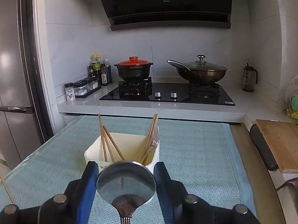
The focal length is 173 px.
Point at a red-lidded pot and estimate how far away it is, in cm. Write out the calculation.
Position in the image: (133, 68)
Edges: (117, 69), (150, 67)
Apparent size = sqrt((150 - 117)**2 + (69 - 67)**2) = 33 px
Physical size ~ 20.2 cm
Distance from the camera = focal length * physical size / apparent size = 173 * 20.2 / 33 = 105.9 cm
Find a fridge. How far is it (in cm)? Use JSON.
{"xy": [6, 51], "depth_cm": 91.4}
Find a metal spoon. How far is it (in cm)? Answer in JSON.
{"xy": [126, 183], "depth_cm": 11.2}
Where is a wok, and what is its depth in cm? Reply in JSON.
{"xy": [200, 71], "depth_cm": 82.0}
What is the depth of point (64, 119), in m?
1.04
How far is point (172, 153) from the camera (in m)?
0.57
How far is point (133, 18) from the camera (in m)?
1.09
